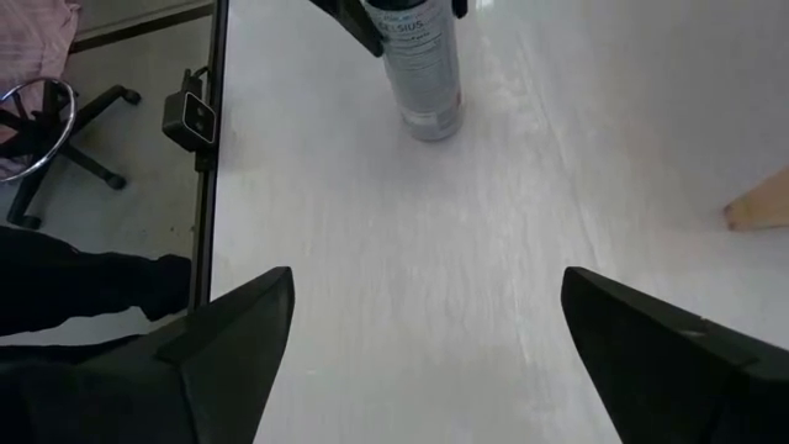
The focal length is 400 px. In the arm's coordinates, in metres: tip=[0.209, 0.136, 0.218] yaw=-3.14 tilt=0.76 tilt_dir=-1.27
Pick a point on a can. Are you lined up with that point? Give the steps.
Can: pixel (419, 68)
Where the gripper would land, going straight down: (486, 345)
Gap right in the picture ≈ -0.027 m
Gap up in the picture ≈ 0.185 m
Picture right, in the arm's axes = (cos(yaw), sin(yaw)) = (cos(-3.14), sin(-3.14)) = (-1.000, -0.002)
Picture up, in the arm's axes = (-sin(yaw), cos(yaw)) = (0.002, -1.000)
Move = gap right × picture right + gap up × picture up = -0.027 × (-1.000, -0.002) + 0.185 × (0.002, -1.000) = (0.027, -0.185) m
New position = tip + move = (0.209, 0.136) + (0.027, -0.185) = (0.236, -0.049) m
Length of the move = √(0.027² + (-0.185)²) = 0.187 m
Lined up (within 0.02 m)? 0.187 ≥ 0.02, so no
